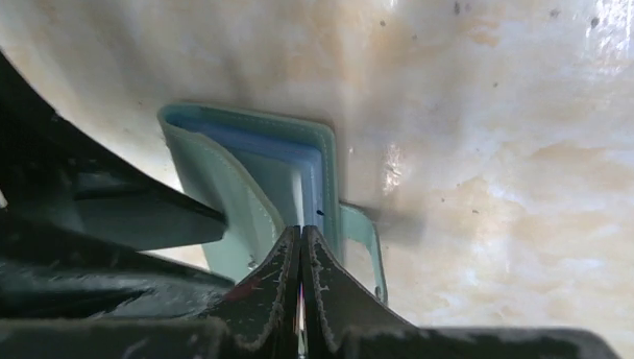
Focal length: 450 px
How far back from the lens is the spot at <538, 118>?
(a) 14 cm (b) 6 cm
a
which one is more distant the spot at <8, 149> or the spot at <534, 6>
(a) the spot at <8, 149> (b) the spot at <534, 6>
a
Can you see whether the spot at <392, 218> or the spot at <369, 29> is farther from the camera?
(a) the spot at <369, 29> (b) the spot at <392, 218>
b
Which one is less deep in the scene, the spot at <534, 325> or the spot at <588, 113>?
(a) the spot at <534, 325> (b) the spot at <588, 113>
b
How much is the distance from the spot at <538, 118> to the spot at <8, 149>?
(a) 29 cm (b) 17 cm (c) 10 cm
b
